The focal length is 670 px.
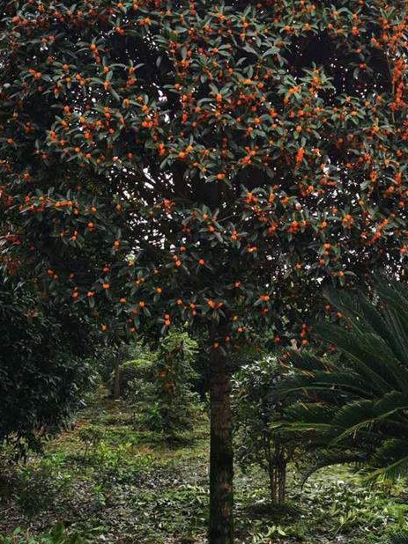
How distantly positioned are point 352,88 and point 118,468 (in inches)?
241

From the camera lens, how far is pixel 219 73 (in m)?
3.94

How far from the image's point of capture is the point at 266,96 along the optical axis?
3.99 metres

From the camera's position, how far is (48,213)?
165 inches

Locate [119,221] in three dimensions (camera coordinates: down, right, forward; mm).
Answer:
(-323, -531, 4268)

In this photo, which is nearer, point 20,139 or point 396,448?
point 396,448

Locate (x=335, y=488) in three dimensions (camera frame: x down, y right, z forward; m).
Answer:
(2.37, 1.44, 7.47)

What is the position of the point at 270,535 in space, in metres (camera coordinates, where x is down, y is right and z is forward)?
(2.24, 0.58, 5.91)

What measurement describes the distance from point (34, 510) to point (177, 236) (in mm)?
4043

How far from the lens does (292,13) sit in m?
4.06

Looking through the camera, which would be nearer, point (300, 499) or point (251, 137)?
point (251, 137)

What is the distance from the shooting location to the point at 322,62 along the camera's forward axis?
4.64m

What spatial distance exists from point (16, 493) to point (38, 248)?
167 inches

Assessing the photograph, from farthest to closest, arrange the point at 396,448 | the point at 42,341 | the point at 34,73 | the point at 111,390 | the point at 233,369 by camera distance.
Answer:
the point at 111,390
the point at 233,369
the point at 42,341
the point at 34,73
the point at 396,448

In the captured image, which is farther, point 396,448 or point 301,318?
point 301,318

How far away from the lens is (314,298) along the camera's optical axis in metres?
4.43

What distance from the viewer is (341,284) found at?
13.1 ft

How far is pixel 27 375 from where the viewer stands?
269 inches

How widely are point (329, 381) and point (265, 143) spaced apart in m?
1.45

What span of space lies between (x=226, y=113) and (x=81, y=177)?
1.08 meters

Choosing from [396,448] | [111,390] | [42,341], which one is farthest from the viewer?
[111,390]

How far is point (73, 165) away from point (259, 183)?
1.24m

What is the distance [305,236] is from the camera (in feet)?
13.5
